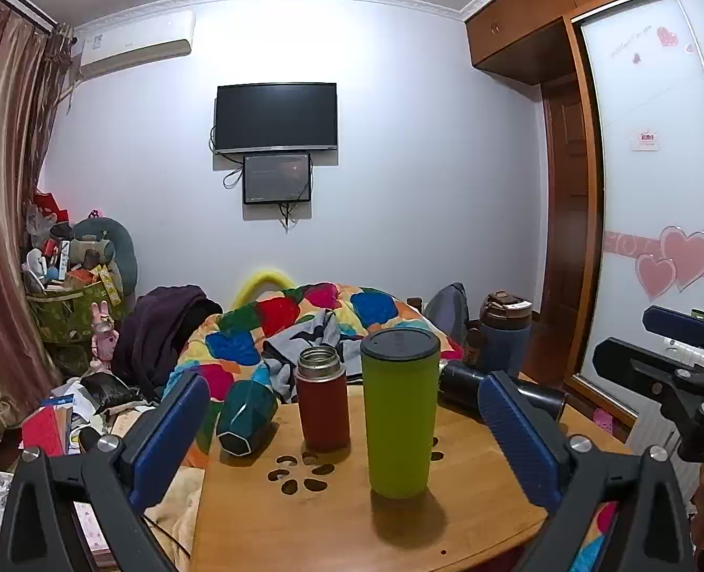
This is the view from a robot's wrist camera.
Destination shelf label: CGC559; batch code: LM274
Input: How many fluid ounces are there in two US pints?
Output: There are 32 US fluid ounces in two US pints.
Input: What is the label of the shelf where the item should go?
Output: Shelf CGC559
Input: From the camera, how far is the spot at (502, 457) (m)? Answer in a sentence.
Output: The estimated depth of the spot at (502, 457) from the camera is 0.33 meters.
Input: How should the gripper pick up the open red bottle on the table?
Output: Grip it gently around the middle and keep it upright, since it has no lid on and could spill anything inside.
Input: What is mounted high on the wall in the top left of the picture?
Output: It is a white air conditioner.
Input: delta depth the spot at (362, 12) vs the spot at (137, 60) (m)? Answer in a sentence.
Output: From the camera, the spot at (362, 12) is more distant than the spot at (137, 60) by 0.27 meters.
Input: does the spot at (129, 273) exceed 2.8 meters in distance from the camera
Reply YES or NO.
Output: NO
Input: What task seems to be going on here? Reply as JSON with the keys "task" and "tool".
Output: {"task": "handling cups and bottles on a table", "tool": "two-fingered gripper"}
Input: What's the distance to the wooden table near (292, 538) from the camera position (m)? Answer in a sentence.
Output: Relative to the camera, the wooden table near (292, 538) sits at a depth of 0.24 meters.
